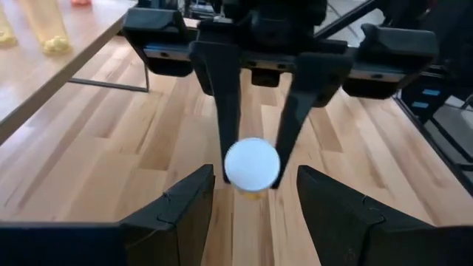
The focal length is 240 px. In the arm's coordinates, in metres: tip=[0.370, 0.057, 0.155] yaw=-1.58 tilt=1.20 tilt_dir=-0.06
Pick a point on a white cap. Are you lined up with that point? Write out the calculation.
White cap: at (251, 162)
Where the gripper would land if lowered vertically: (260, 176)
Error right in the picture ≈ -0.006 m
Error up in the picture ≈ 0.000 m
Picture right, in the arm's axes = (cos(yaw), sin(yaw)) = (cos(-1.58), sin(-1.58)) = (-0.009, -1.000)
Picture up, in the arm's axes = (-sin(yaw), cos(yaw)) = (1.000, -0.009)
Move = error right × picture right + error up × picture up = -0.006 × (-0.009, -1.000) + 0.000 × (1.000, -0.009) = (0.000, 0.006) m
Target = tip + move = (0.370, 0.057) + (0.000, 0.006) = (0.370, 0.063) m
Length of the move = √(0.000² + 0.006²) = 0.006 m
Lined up (within 0.02 m)? 0.006 < 0.02, so yes
